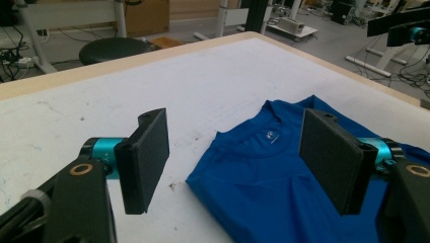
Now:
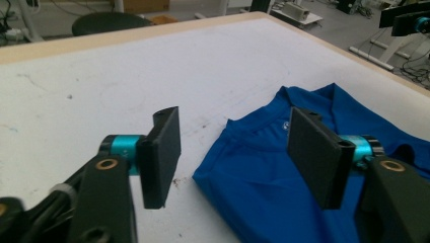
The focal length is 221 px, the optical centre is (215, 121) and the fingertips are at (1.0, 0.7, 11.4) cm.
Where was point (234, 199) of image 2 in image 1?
[220, 198]
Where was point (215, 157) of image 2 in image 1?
[205, 164]
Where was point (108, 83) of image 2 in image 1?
[113, 105]
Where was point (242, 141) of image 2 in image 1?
[230, 149]
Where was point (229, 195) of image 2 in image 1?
[216, 194]
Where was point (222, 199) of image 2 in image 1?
[210, 198]
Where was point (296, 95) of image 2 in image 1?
[280, 108]
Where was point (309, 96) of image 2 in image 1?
[292, 108]
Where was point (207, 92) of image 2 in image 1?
[200, 109]
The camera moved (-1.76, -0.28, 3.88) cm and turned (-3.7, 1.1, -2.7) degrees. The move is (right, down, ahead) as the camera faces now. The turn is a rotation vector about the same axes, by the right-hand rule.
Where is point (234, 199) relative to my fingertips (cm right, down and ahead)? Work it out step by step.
Match in image 1: (220, 198)
Lens distortion: small
With the camera's turn undone = (220, 198) rotated by (3.7, -1.1, 2.7) degrees = (212, 182)
Parallax in x = 212 - 234 = -22 px
Pixels from centre = 212 - 215 = -3 px
Depth = (focal length * move right - pixels from centre * move ahead) / parallax = (221 * (-1.76) - (-3) * 3.88) / (-22) = (-388.96 - (-11.64)) / (-22) = -377.32 / (-22) = 17.2 cm
Right of the camera = (x - centre x) * depth / focal length = (234 - 215) * 17.2 / 221 = 1.5 cm
Down from the camera = (y - centre y) * depth / focal length = (199 - 121) * 17.2 / 221 = 6.1 cm
Offset = (right, down, depth) - fingertips = (1.5, 6.1, 17.2) - (1.0, 0.7, 11.4) = (0.5, 5.4, 5.8) cm
Between the fingers? no
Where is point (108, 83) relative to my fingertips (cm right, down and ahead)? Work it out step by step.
Match in image 1: (113, 105)
Lens distortion: small
With the camera's turn undone = (113, 105) rotated by (3.7, -1.1, 2.7) degrees = (108, 85)
Parallax in y = 85 - 83 = 2 px, too small to triangulate
Depth by eye: about 26.9 cm
Right of the camera = (x - centre x) * depth / focal length = (108 - 215) * 26.9 / 221 = -13.0 cm
Down from the camera = (y - centre y) * depth / focal length = (83 - 121) * 26.9 / 221 = -4.6 cm
Offset = (right, down, depth) - fingertips = (-13.0, -4.6, 26.9) - (1.0, 0.7, 11.4) = (-14.0, -5.3, 15.5) cm
Between the fingers? no
